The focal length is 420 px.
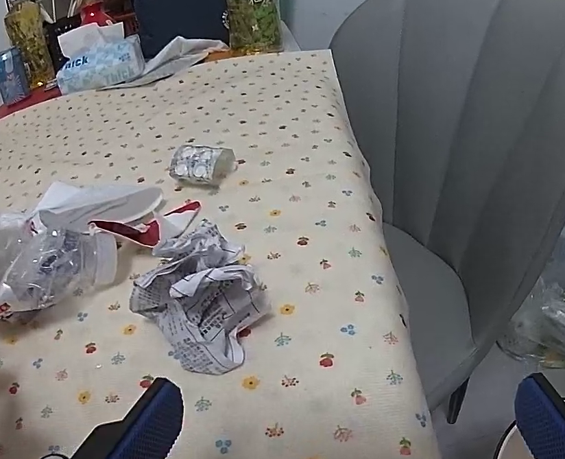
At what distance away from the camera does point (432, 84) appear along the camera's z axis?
1.974 ft

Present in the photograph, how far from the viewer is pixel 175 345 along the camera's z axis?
19.7 centimetres

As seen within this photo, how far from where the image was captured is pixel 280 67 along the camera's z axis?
0.567 m

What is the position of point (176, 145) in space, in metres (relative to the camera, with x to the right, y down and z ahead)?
(-0.106, -0.083, 0.404)

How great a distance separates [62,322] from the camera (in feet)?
0.766

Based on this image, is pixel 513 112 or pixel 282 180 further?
pixel 513 112

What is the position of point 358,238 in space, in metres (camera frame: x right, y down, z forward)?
(0.048, 0.006, 0.263)

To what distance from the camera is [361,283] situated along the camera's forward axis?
0.765ft

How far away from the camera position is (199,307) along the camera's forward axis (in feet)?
0.629

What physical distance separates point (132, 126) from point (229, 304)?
0.345 m

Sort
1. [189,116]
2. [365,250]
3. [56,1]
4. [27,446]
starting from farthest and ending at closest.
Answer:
1. [56,1]
2. [189,116]
3. [365,250]
4. [27,446]

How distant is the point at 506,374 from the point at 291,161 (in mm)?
903

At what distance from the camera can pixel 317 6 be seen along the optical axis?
38.63 inches

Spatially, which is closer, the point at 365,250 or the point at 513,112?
the point at 365,250

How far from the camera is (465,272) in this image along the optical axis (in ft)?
1.967

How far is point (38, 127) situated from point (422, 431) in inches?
24.36

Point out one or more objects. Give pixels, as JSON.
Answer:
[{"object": "crumpled printed paper ball", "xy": [203, 302]}]

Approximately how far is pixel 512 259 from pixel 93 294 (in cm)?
45.5
